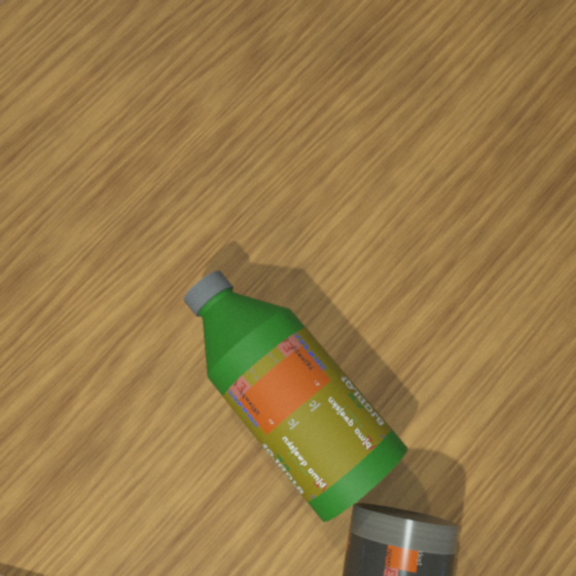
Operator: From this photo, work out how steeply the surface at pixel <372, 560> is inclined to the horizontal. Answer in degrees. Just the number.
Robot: 37
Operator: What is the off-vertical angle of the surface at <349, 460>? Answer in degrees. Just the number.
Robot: 90
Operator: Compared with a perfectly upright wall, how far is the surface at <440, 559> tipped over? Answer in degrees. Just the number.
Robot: 55
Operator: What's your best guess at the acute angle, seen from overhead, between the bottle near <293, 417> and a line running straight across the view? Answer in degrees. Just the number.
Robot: 50
